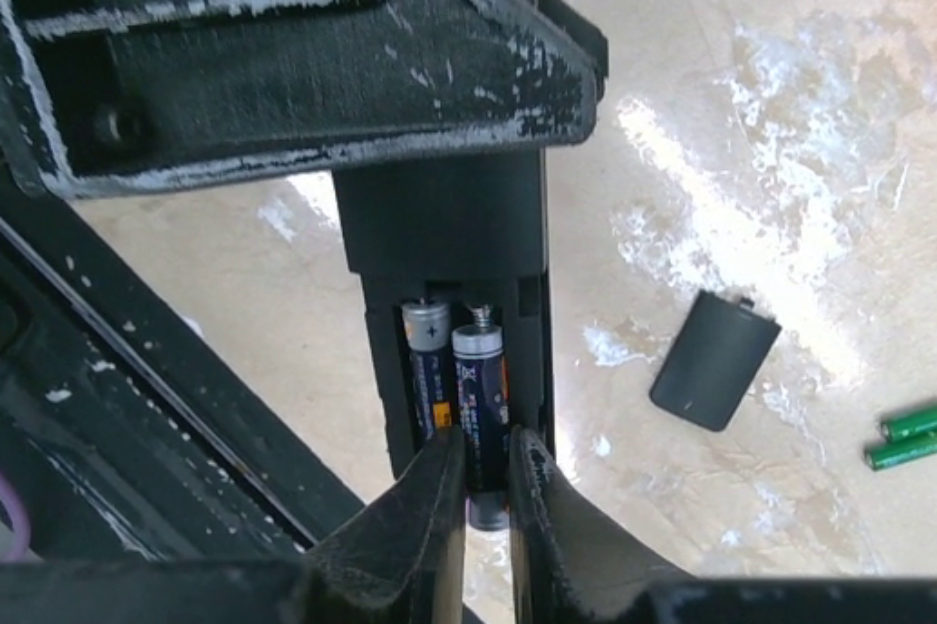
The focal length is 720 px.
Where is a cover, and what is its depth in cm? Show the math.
Pixel: (716, 361)
Edge pixels: (684, 418), (745, 299)
Span in the image = √((745 − 684)² + (418 − 299)²) = 134 px
Actual span ≈ 5.9 cm
Depth = focal length × actual span / span in the image = 720 × 5.9 / 134 = 31.7 cm
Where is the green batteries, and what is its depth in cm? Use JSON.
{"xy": [928, 429], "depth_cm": 30.9}
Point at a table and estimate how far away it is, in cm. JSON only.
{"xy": [807, 182], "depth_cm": 29.8}
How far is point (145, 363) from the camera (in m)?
0.344
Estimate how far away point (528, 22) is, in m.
0.102
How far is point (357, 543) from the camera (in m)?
0.085
